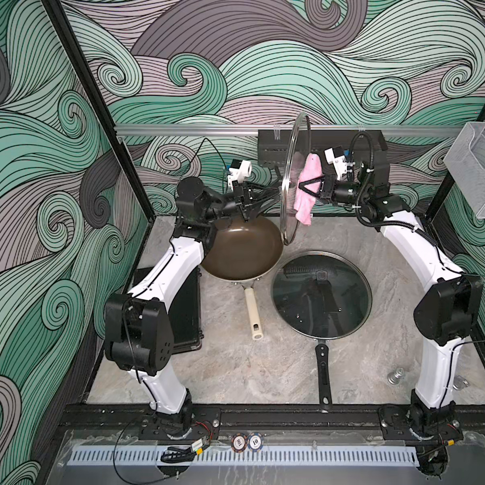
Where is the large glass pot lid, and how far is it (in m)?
(316, 294), 0.883 m
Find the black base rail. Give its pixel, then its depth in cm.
(451, 420), 68.6 cm
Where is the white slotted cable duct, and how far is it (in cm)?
(76, 456), 71.1 cm
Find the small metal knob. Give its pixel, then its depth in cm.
(393, 378), 80.7 cm
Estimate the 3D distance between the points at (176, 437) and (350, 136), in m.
0.990
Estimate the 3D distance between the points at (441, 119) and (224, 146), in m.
0.729
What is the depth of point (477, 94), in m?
0.891
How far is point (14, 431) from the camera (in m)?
0.632
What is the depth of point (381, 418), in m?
0.750
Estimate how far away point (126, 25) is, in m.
0.772
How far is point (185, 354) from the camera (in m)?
0.863
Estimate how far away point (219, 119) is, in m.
0.953
